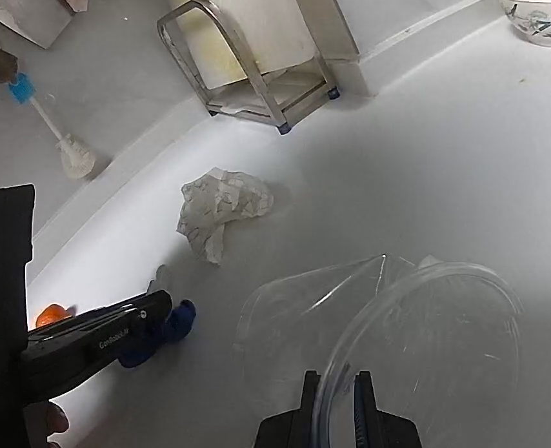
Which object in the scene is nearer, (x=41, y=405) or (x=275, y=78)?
(x=41, y=405)

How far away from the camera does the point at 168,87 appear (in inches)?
21.32

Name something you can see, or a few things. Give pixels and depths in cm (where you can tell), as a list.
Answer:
- clear plastic cup [397, 333]
- paper [220, 207]: 29.1 cm
- patterned bowl [549, 13]: 28.1 cm
- strap [171, 330]: 25.2 cm

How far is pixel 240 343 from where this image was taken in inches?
8.88

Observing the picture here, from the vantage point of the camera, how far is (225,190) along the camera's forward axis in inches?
11.72

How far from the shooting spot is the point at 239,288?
0.857 feet

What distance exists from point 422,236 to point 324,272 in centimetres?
6.2

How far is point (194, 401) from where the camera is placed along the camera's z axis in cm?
21.1

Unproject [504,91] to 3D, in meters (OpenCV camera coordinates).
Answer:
(0.190, -0.124, 0.290)

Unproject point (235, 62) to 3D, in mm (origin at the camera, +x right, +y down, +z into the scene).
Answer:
(-46, -170, 395)

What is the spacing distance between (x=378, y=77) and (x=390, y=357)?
305 mm

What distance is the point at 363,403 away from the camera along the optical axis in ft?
0.30

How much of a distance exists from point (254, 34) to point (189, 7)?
3.46 inches

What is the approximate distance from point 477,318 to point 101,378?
0.869 feet

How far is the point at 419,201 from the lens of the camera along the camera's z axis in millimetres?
240

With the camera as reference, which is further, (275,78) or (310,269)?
(275,78)

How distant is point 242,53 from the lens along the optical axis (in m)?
0.35
